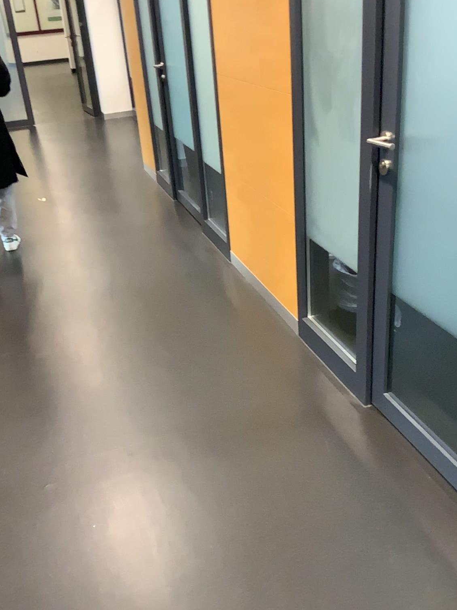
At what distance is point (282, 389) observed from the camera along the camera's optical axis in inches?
104

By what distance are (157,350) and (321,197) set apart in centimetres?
106

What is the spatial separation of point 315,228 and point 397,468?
101cm

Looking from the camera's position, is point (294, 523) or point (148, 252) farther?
point (148, 252)

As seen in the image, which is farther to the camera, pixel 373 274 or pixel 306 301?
pixel 306 301

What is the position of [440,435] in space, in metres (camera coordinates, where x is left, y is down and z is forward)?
(-0.74, 0.45, 2.23)

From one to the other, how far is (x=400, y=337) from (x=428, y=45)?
58.2 inches

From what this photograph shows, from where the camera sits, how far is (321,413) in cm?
246

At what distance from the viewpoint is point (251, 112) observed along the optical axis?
3.08 meters

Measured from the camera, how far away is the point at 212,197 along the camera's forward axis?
4.08 m

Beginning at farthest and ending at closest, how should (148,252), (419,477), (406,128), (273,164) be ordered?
(148,252) > (273,164) > (419,477) > (406,128)

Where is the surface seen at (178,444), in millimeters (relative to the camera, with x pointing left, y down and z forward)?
(184, 513, 2364)

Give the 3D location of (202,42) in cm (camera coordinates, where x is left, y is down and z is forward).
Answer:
(15, -152, 380)

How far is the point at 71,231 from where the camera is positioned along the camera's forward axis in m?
4.69

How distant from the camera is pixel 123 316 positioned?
3.38 m

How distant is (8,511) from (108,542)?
395mm

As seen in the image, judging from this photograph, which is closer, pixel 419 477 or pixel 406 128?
pixel 406 128

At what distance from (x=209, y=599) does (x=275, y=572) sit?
202 millimetres

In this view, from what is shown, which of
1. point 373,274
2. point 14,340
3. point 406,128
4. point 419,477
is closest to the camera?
point 406,128

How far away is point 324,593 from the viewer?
5.60ft

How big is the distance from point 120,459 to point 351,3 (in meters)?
1.72

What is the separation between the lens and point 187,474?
2202 millimetres

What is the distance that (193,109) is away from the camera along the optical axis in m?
4.12
